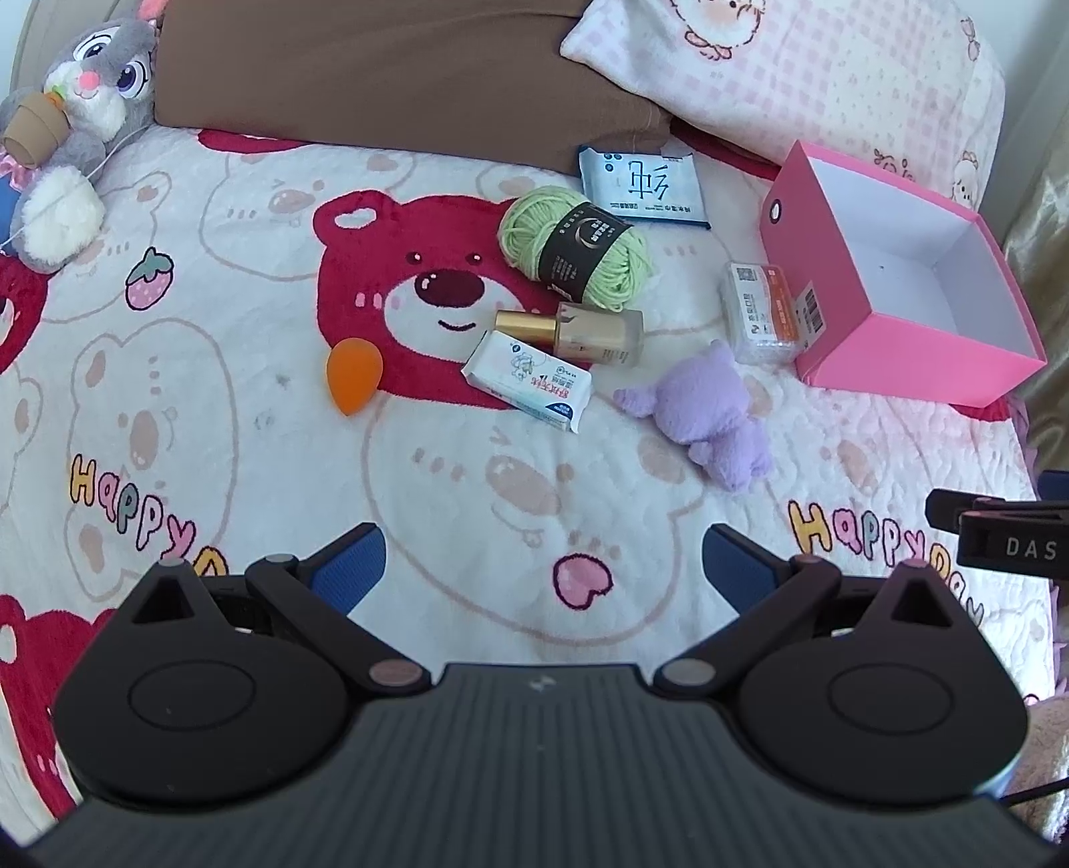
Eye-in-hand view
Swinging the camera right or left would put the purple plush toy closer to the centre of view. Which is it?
Right
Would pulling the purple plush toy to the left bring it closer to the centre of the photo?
Yes
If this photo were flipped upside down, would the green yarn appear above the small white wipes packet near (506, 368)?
No
